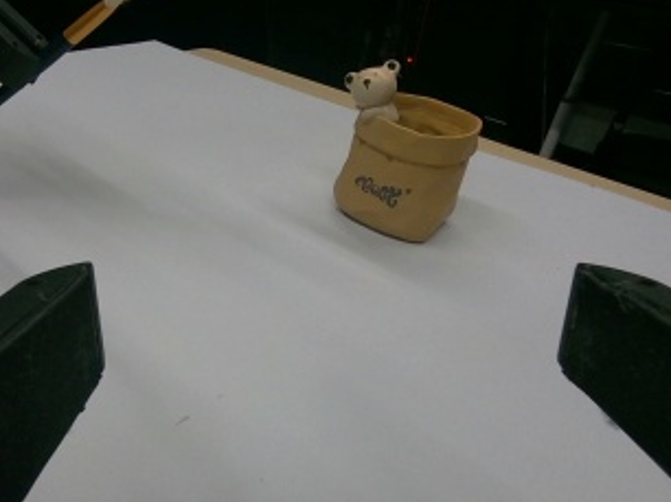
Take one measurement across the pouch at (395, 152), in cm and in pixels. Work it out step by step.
True size ≈ 9.8 cm
Edges: (367, 226), (417, 97)
Size in pixels = √((417 - 367)² + (226 - 97)²) = 138 px
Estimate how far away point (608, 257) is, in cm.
32.3
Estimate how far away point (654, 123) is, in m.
1.18
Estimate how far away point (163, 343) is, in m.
0.23
